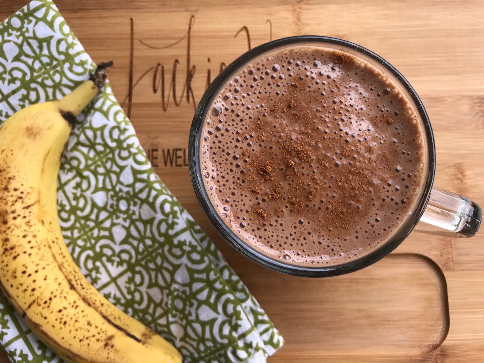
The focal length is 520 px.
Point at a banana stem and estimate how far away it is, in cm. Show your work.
Position in the image: (84, 92)
Edge pixels: (62, 115), (112, 61)
Apparent size = sqrt((112 - 62)^2 + (115 - 61)^2) = 74 px
Real size ≈ 3.1 cm
Distance = focal length * real size / apparent size = 520 * 3.1 / 74 = 21.8 cm
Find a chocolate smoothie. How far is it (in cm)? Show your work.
Position in the image: (312, 157)
Edge pixels: (209, 110), (416, 201)
Apparent size = sqrt((416 - 209)^2 + (201 - 110)^2) = 226 px
Real size ≈ 8.8 cm
Distance = focal length * real size / apparent size = 520 * 8.8 / 226 = 20.2 cm
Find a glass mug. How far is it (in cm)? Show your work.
Position in the image: (428, 202)
Edge pixels: (198, 108), (478, 226)
Apparent size = sqrt((478 - 198)^2 + (226 - 108)^2) = 304 px
Real size ≈ 11.8 cm
Distance = focal length * real size / apparent size = 520 * 11.8 / 304 = 20.2 cm
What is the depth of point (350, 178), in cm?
20.1
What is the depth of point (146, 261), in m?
0.227
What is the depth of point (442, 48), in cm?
24.1
